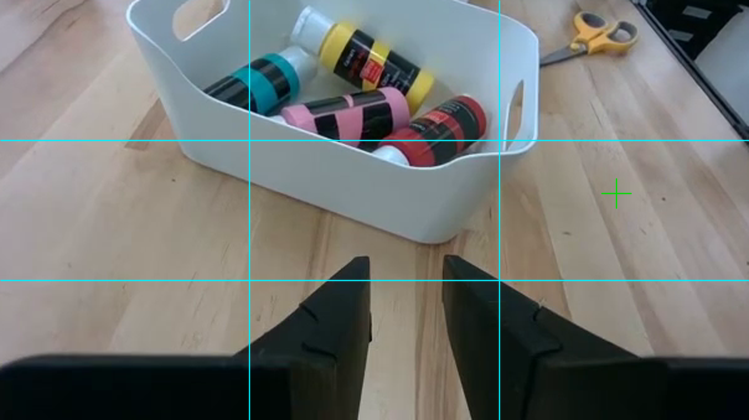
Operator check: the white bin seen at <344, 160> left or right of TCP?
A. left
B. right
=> A.
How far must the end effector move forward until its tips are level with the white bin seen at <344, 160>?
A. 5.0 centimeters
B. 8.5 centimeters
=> B.
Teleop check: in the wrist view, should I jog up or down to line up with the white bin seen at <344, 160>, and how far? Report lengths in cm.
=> Up 0.9 centimeters.
